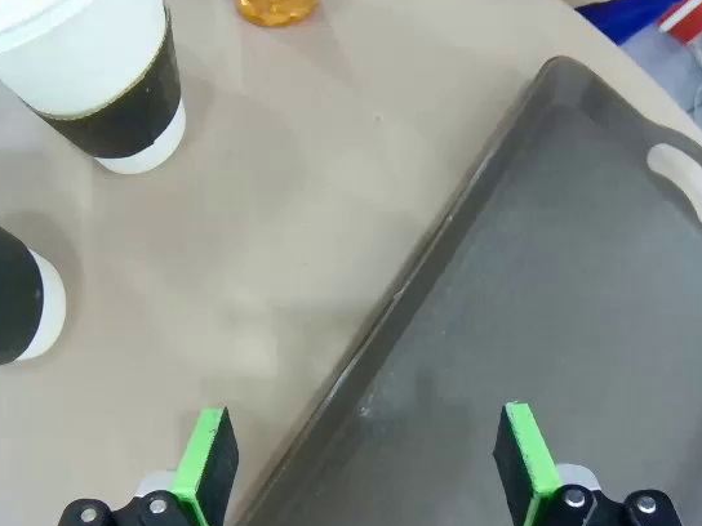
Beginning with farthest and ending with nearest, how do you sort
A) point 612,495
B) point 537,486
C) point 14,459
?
point 612,495 → point 14,459 → point 537,486

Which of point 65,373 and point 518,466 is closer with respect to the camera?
point 518,466

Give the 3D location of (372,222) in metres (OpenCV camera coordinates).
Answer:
(0.012, -0.023, 0.260)

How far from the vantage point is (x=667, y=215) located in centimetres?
28.8

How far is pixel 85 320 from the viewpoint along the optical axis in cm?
23.0

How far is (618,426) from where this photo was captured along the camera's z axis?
0.25 meters

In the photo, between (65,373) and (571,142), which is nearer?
(65,373)

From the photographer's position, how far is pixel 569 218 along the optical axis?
0.28 metres

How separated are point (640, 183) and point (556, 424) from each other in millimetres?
182

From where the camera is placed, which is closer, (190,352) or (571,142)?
(190,352)

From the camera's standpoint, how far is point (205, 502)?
0.10 m

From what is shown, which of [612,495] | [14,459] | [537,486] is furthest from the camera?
[612,495]

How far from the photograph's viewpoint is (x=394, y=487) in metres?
0.23

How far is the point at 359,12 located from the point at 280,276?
0.612 feet

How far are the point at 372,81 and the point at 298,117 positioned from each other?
53 millimetres

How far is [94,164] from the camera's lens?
246 mm

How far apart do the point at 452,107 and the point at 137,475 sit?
28.6 cm

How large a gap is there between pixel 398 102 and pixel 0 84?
0.917 ft

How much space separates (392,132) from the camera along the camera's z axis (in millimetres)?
272

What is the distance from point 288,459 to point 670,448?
0.860 feet

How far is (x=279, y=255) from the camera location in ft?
0.82

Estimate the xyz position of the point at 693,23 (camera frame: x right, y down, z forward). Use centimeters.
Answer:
(149.1, -109.3, 147.3)

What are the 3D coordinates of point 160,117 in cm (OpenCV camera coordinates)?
(-9.3, -7.2, 21.0)
